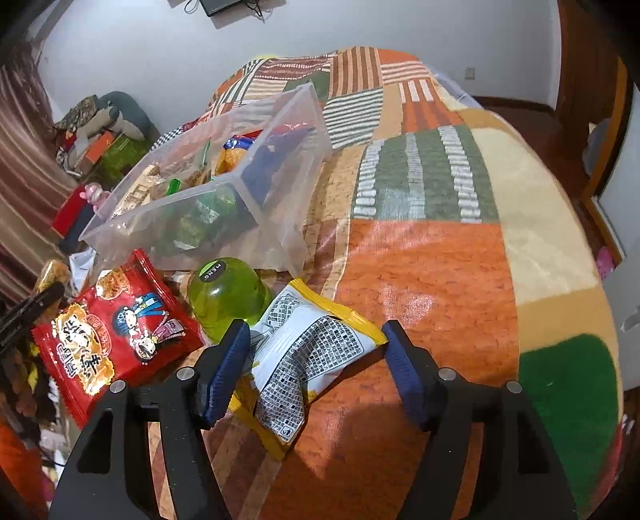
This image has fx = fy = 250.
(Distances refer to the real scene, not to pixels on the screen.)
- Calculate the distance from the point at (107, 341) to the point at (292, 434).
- About 119 millimetres
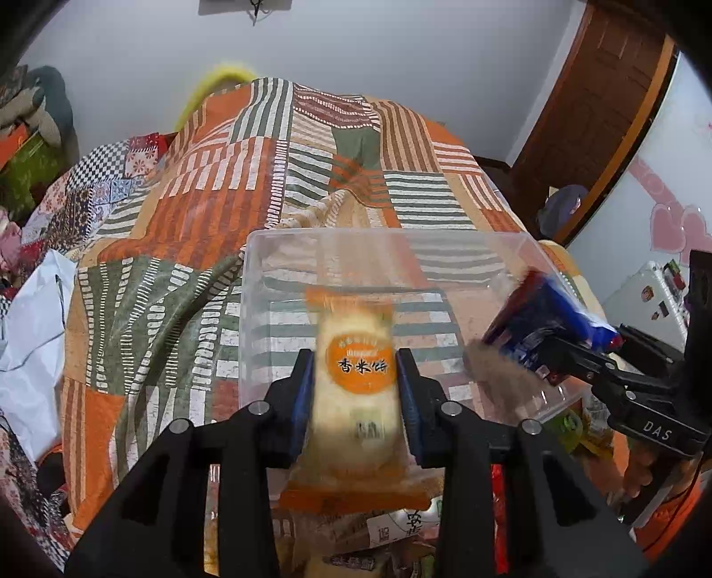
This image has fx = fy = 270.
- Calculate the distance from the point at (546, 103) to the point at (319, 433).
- About 2405 millimetres
